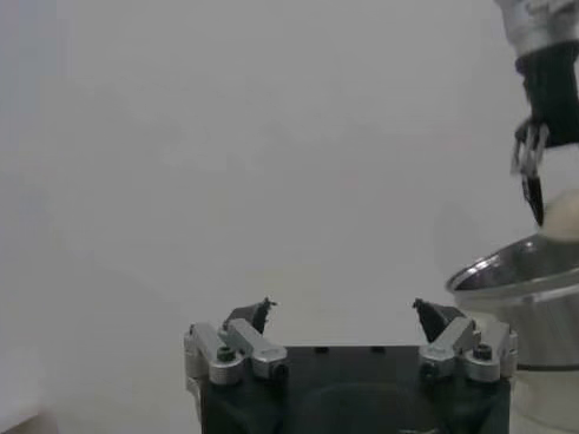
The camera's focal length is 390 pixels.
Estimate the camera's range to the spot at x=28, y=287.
Roughly 24.7 inches.

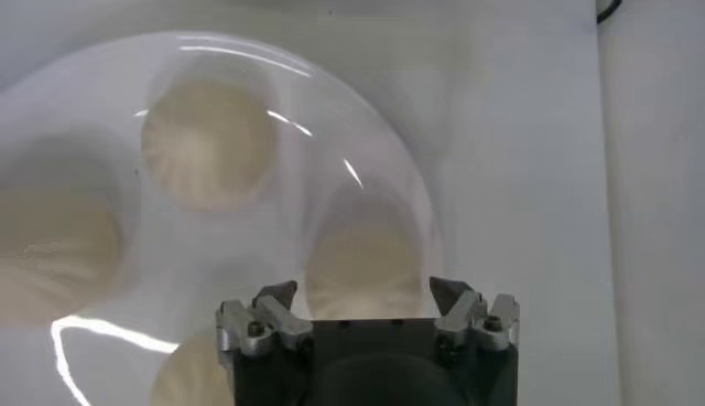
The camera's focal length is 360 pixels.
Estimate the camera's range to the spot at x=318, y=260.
Roughly 10.4 inches.

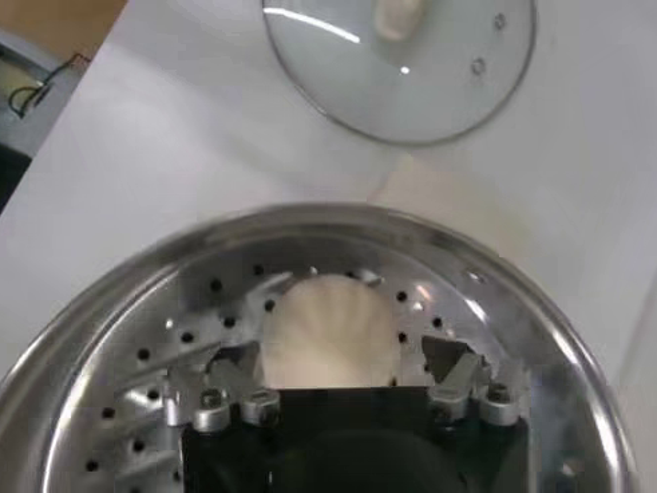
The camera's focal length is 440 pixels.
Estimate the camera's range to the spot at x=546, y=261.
Roughly 17.7 inches.

